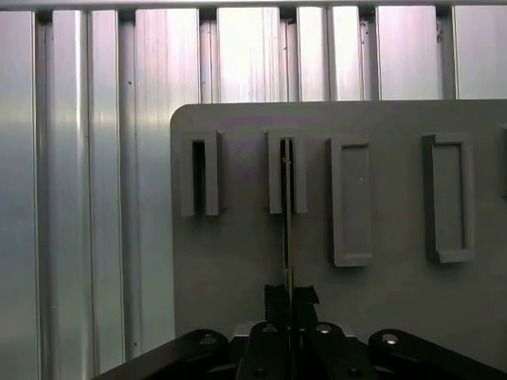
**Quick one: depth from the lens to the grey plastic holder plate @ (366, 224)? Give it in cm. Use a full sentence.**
From the lens, the grey plastic holder plate @ (366, 224) is about 16.9 cm away.

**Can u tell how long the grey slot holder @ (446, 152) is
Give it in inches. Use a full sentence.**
Physically, the grey slot holder @ (446, 152) is about 2.3 in in length.

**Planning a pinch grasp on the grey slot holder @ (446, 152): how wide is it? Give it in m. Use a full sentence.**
The real-world width of the grey slot holder @ (446, 152) is close to 0.021 m.

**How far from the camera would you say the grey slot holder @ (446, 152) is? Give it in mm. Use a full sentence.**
Along the camera's viewing axis, the grey slot holder @ (446, 152) is 170 mm out.

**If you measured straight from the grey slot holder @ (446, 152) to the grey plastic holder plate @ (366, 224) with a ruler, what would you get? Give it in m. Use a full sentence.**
From the grey slot holder @ (446, 152) to the grey plastic holder plate @ (366, 224) it is 0.050 m.

